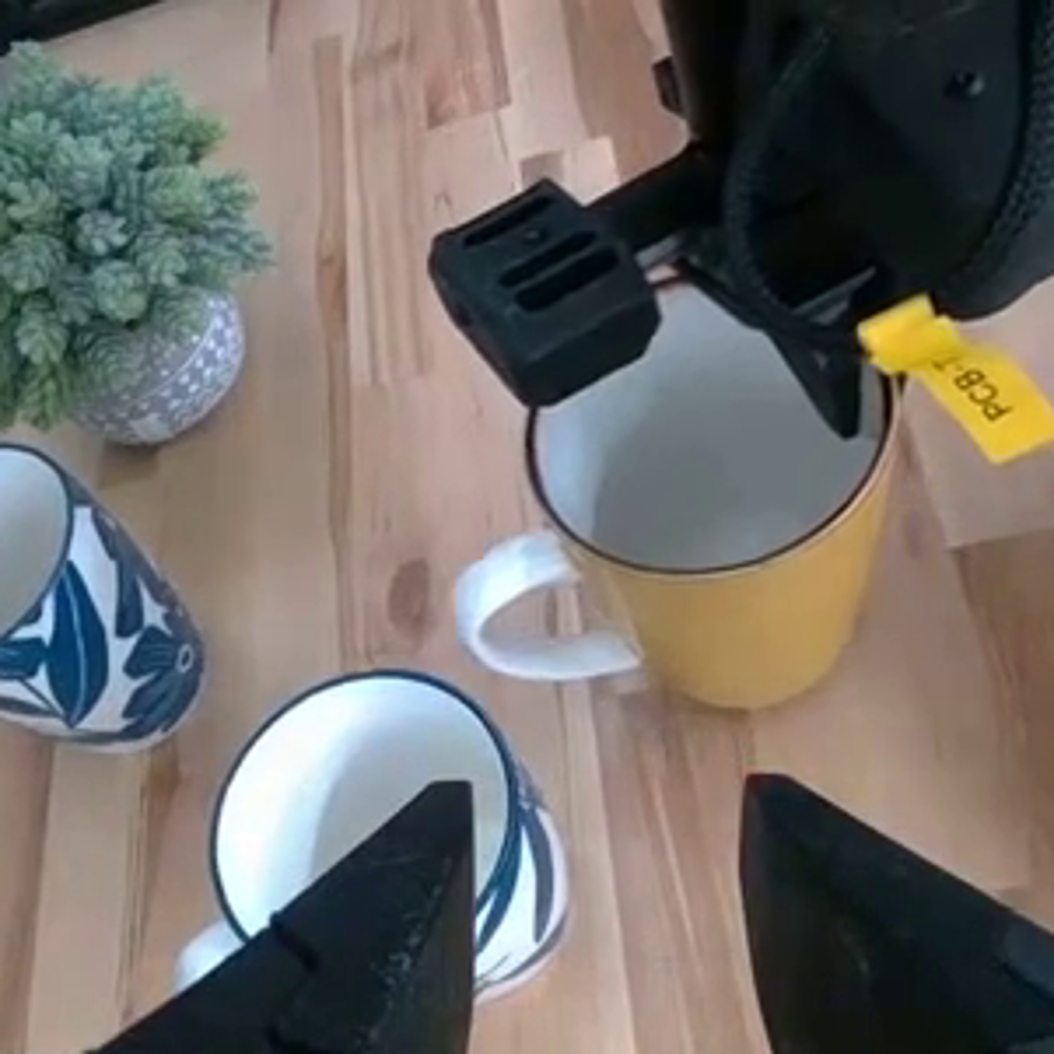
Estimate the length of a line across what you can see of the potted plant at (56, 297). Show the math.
Actual span ≈ 13.6 cm
Edge pixels: (24, 420), (113, 85)
Span in the image = √((113 − 24)² + (420 − 85)²) = 347 px
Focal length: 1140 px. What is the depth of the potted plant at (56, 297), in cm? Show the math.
Depth = focal length × actual span ÷ span in the image = 1140 × 13.6 ÷ 347 = 44.7 cm
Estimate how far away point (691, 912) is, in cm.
36.6
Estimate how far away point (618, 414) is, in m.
0.317
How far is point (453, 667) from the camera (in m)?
0.428
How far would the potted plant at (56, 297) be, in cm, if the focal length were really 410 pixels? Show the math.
Depth = focal length × actual span ÷ span in the image = 410 × 13.6 ÷ 347 = 16.1 cm
